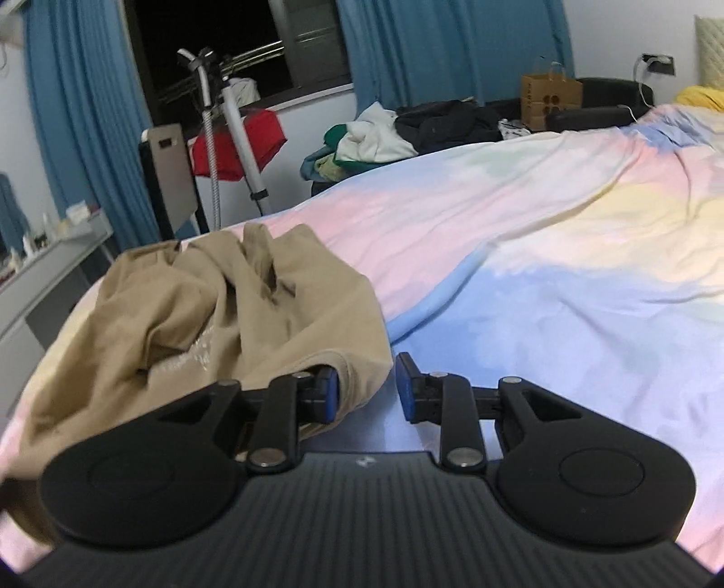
Operator: How far away from the viewer does the paper bag seen at 550,100 sit? [centimetres] A rough figure will do. Tell me briefly.
Robot: Approximately 112 cm.
Operator: What distance is the garment steamer stand seen at 235,136 from the camera at? [centimetres] A rough figure will do. Tell me briefly.
Robot: Looks like 99 cm.
Operator: Where along the depth axis is the spot at 433,130, counting from the camera? [centimetres] A rough figure will do. Tell me briefly.
Robot: Its depth is about 102 cm.
Operator: What is the distance between the camera and the spot at 625,338? [centimetres] A rough figure will do. Tell me briefly.
Robot: 17 cm, roughly.
Operator: What distance is the spot at 362,170 from the camera at? [centimetres] A rough figure will do. Tell me briefly.
Robot: It's roughly 112 cm from the lens.
Operator: In this photo, does the spot at 345,237 lie less than 20 cm from the point the shot was taken from?
Robot: No.
Operator: What's the as-the-crow-flies distance from the garment steamer stand seen at 235,136 to the spot at 362,170? [centimetres] A rough figure will do. Tell me briefly.
Robot: It comes to 45 cm.
